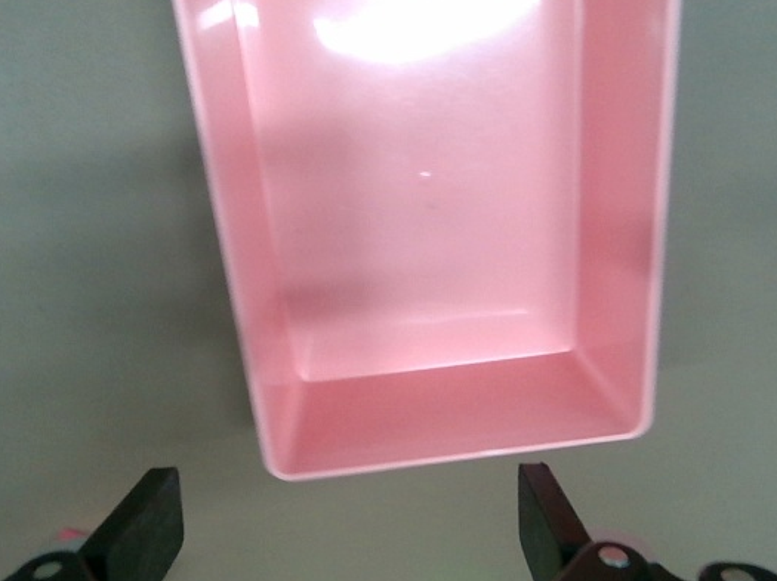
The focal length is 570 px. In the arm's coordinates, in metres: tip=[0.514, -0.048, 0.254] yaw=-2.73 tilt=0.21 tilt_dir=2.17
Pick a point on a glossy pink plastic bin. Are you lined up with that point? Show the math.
Glossy pink plastic bin: at (415, 175)
Going straight down, the gripper lands at: (354, 234)
Error right in the image ≈ 0.043 m
Error up in the image ≈ 0.042 m
Image right, in the arm's axes = (cos(yaw), sin(yaw)) = (cos(-2.73), sin(-2.73)) = (-0.916, -0.400)
Image up, in the arm's axes = (-sin(yaw), cos(yaw)) = (0.400, -0.916)
Move = error right × image right + error up × image up = 0.043 × (-0.916, -0.400) + 0.042 × (0.400, -0.916) = (-0.023, -0.056) m
New position = tip + move = (0.514, -0.048) + (-0.023, -0.056) = (0.491, -0.104) m
Distance to move = √((-0.023)² + (-0.056)²) = 0.061 m
Lined up (within 0.02 m)? 0.061 ≥ 0.02, so no
